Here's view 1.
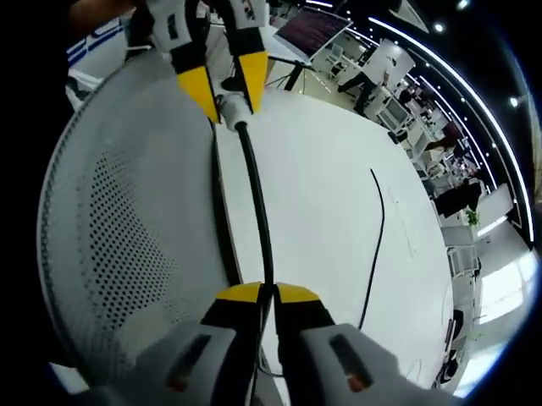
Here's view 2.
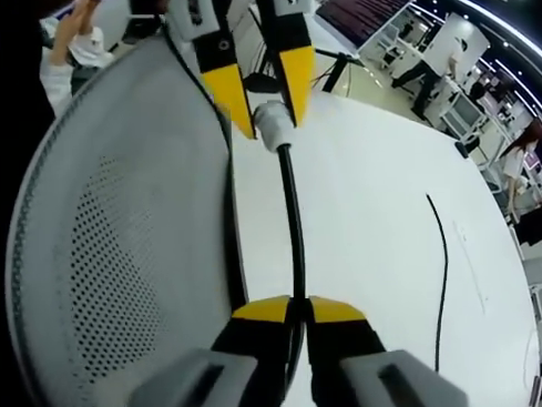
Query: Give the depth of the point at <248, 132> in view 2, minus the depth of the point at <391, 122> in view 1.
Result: -2134 mm
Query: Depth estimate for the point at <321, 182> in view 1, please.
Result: approx. 417 mm
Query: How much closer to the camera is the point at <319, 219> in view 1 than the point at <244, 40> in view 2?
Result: 1142 mm
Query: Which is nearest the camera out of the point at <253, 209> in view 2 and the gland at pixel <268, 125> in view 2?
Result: the gland at pixel <268, 125> in view 2
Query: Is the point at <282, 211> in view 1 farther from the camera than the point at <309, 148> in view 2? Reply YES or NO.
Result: NO
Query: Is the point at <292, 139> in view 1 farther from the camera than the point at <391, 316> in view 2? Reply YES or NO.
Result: YES
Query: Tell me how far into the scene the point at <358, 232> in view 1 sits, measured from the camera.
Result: approx. 395 mm
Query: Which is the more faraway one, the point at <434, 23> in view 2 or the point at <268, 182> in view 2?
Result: the point at <434, 23> in view 2
